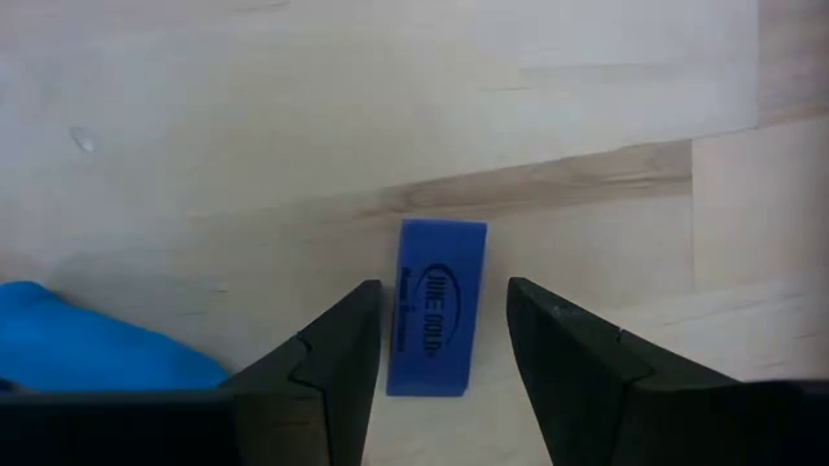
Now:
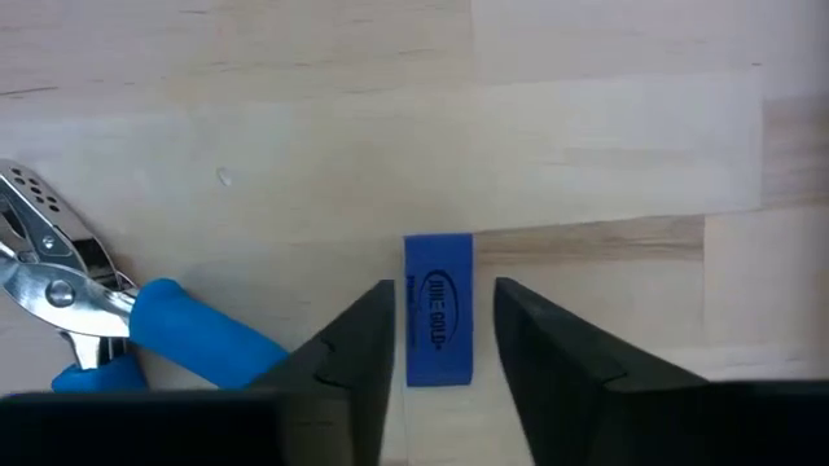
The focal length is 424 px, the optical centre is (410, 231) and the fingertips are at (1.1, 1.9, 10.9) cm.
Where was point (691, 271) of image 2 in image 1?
[676, 207]
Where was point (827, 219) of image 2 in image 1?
[828, 132]
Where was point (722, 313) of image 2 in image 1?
[712, 254]
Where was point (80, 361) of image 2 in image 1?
out of view
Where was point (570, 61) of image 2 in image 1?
out of view
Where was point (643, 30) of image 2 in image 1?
out of view
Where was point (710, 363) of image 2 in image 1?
[700, 312]
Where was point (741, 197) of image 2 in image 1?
[734, 115]
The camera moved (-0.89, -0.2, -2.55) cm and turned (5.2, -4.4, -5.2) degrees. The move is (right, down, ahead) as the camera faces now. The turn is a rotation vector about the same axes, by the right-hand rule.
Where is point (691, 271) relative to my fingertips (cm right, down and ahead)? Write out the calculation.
Same point in image 1: (676, 207)
Lens distortion: small
Corrected for the turn = (676, 207) rotated by (-5.2, 4.4, 5.2) degrees = (724, 272)
Shift in x = 724 - 691 = 33 px
Pixels from centre = 724 - 410 = 314 px
Depth = (focal length · move right - pixels from centre · move ahead) / shift = (424 · (-0.89) - 314 · (-2.55)) / 33 = (-377.36 - (-800.7)) / 33 = 423.34 / 33 = 12.8 cm
Right of the camera = (x - centre x) · depth / focal length = (691 - 410) · 12.8 / 424 = 8.5 cm
Down from the camera = (y - centre y) · depth / focal length = (271 - 231) · 12.8 / 424 = 1.2 cm
Offset = (right, down, depth) - fingertips = (8.5, 1.2, 12.8) - (1.1, 1.9, 10.9) = (7.4, -0.7, 1.9) cm
Between the fingers? no
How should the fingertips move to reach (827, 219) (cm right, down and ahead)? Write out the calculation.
Same point in image 1: (828, 132)
Lens distortion: small
Corrected for the turn = (828, 132) rotated by (-5.2, 4.4, 5.2) degrees = (897, 207)
Shift in x = 897 - 827 = 70 px
Pixels from centre = 897 - 410 = 487 px
Depth = (focal length · move right - pixels from centre · move ahead) / shift = (424 · (-0.89) - 487 · (-2.55)) / 70 = (-377.36 - (-1241.85)) / 70 = 864.49 / 70 = 12.3 cm
Right of the camera = (x - centre x) · depth / focal length = (827 - 410) · 12.3 / 424 = 12.1 cm
Down from the camera = (y - centre y) · depth / focal length = (219 - 231) · 12.3 / 424 = -0.3 cm
Offset = (right, down, depth) - fingertips = (12.1, -0.3, 12.3) - (1.1, 1.9, 10.9) = (11.0, -2.2, 1.4) cm
Between the fingers? no
